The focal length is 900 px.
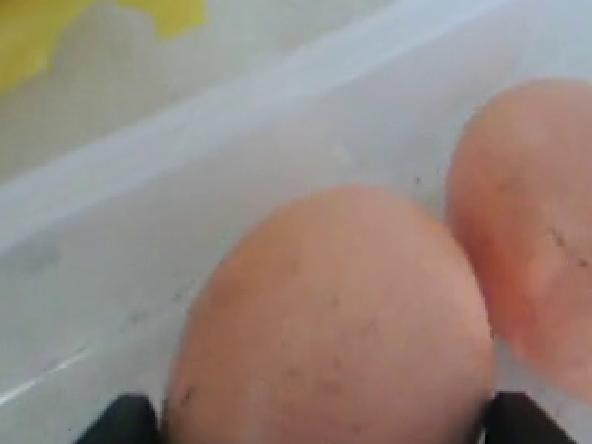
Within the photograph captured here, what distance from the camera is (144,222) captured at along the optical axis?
155 millimetres

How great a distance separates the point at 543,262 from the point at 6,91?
9.6 centimetres

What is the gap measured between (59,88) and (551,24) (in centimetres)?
10.2

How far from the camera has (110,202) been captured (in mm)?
155

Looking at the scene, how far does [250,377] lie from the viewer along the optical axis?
0.100m

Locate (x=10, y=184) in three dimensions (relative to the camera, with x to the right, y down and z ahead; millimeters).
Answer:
(-48, -6, 153)

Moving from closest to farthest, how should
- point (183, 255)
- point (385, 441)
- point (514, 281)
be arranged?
1. point (385, 441)
2. point (514, 281)
3. point (183, 255)

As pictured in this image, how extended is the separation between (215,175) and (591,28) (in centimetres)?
9.0

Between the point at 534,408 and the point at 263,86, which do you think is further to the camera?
the point at 263,86

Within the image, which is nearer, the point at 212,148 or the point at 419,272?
the point at 419,272

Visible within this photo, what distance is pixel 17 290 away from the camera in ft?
0.483

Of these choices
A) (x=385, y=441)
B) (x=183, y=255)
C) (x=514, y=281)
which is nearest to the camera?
(x=385, y=441)

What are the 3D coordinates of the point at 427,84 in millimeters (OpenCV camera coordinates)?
(26, -27, 177)

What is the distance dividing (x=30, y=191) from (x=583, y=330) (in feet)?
0.301

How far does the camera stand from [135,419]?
0.354 ft

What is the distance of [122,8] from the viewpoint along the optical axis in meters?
0.168

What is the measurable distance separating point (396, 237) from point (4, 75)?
6.3cm

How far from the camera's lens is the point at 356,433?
0.320 ft

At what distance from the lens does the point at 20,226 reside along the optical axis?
5.94 inches

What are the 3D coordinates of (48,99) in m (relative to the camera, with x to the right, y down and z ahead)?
(-0.043, -0.022, 0.159)

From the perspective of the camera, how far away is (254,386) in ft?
0.326

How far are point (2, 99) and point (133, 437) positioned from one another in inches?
3.06
